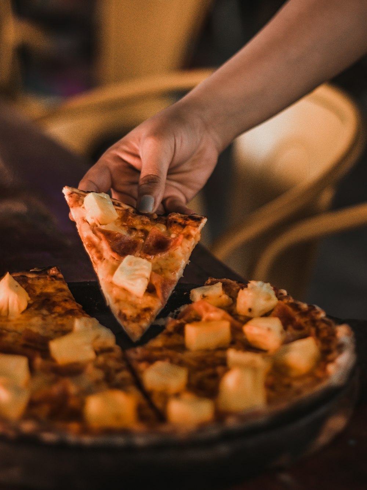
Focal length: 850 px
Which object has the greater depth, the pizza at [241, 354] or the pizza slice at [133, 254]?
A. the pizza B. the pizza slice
B. the pizza slice
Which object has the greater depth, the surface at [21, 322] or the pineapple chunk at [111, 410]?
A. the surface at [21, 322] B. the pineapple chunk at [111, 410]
A. the surface at [21, 322]
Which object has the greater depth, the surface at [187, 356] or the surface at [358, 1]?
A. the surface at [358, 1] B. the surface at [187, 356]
A. the surface at [358, 1]
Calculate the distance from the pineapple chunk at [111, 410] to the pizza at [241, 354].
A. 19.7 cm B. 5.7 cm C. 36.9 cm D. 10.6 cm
D. 10.6 cm
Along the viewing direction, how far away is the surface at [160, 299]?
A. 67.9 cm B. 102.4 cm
A. 67.9 cm
